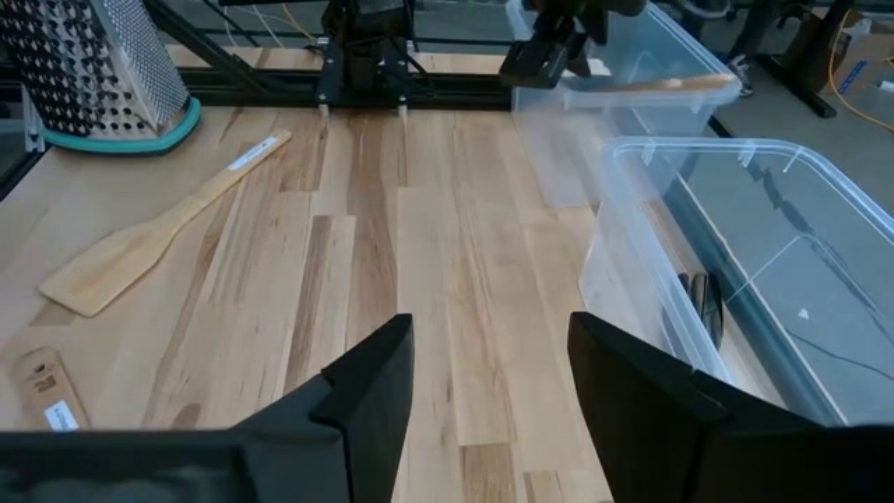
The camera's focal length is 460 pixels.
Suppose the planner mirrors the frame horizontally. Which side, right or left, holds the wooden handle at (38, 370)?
right
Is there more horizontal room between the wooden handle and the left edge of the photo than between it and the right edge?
no
